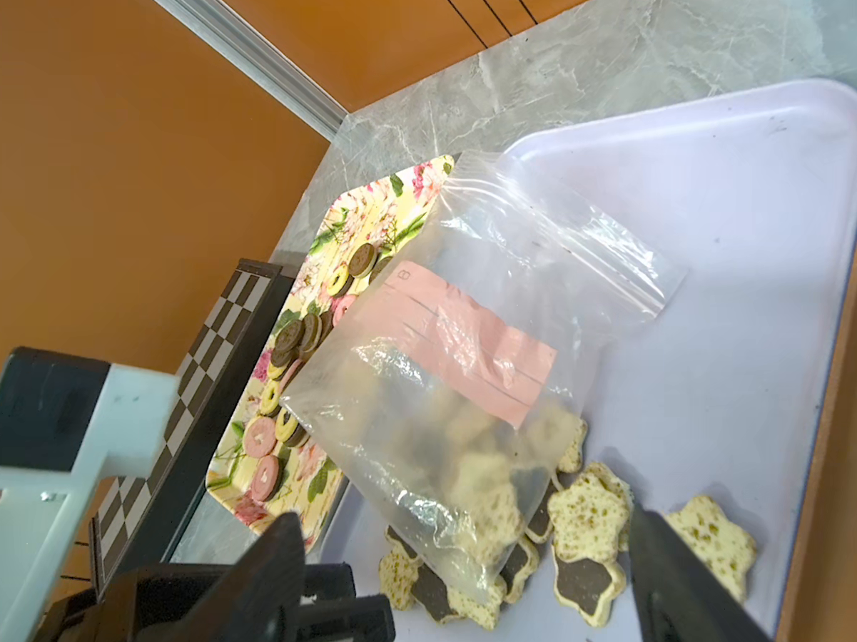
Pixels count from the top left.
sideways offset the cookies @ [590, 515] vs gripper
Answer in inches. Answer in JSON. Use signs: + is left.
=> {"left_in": -1.8}
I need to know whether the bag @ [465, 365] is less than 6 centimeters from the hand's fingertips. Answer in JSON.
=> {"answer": false}
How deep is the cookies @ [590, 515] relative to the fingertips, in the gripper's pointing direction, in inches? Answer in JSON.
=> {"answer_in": 2.4}
